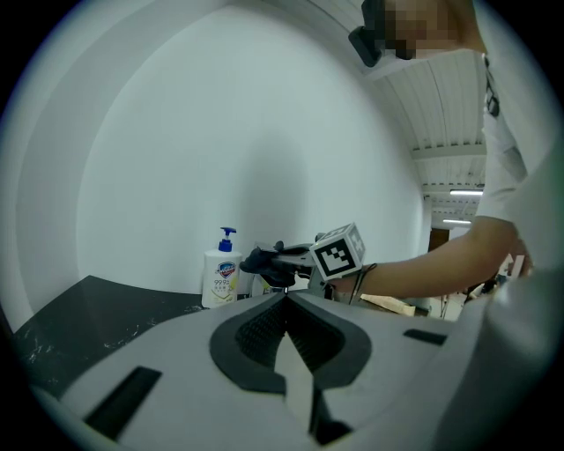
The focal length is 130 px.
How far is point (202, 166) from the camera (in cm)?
30.7
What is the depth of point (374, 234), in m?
0.830
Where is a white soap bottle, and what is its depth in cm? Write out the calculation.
Pixel: (221, 277)
Endpoints: (204, 266), (239, 269)
Span in the image = sqrt((239 - 204)^2 + (269 - 266)^2) = 35 px
True span ≈ 7.7 cm
Distance from the camera = focal length * true span / span in the image = 130 * 7.7 / 35 = 28.6 cm
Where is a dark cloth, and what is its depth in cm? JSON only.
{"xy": [263, 262], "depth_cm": 29.7}
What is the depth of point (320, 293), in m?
0.243
